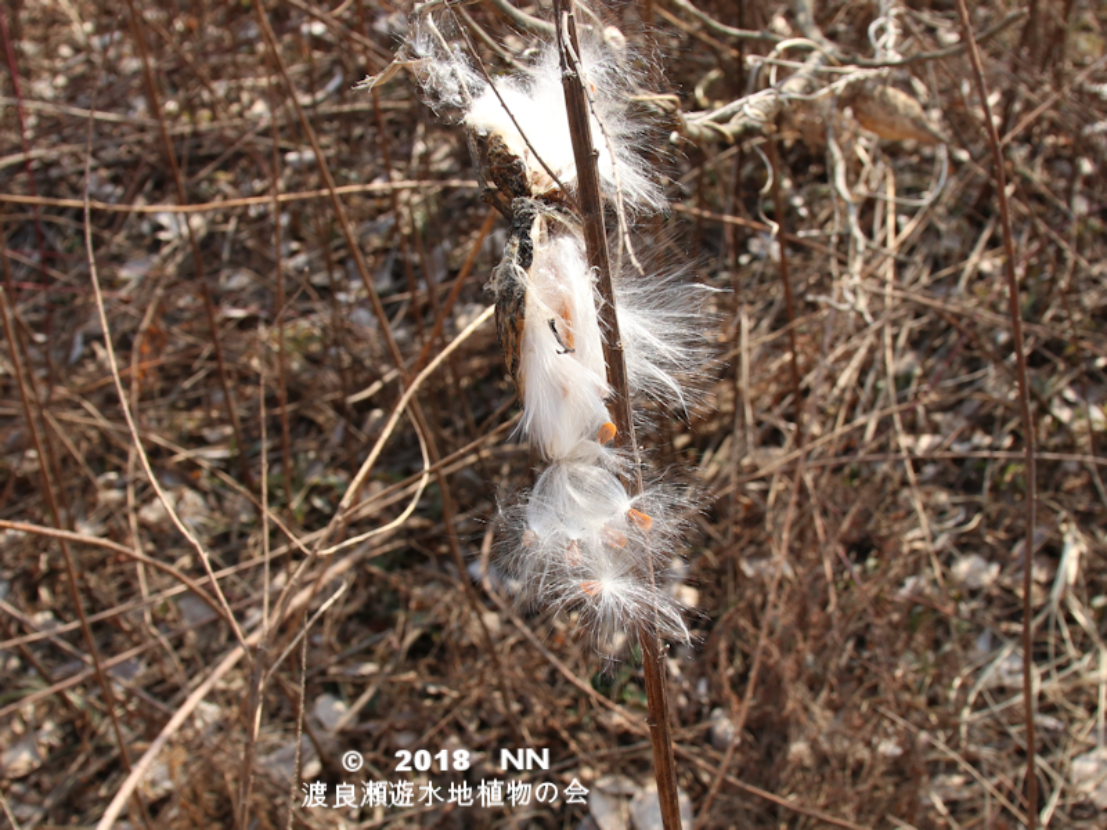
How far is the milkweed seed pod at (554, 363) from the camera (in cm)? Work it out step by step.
Endpoints: (553, 39), (673, 640)
Actual size ~ 19.3 cm
Size in pixels = sqrt((673 - 553)**2 + (640 - 39)**2) = 613 px
Focal length ~ 1350 px
Depth = focal length * actual size / size in pixels = 1350 * 19.3 / 613 = 42.5 cm
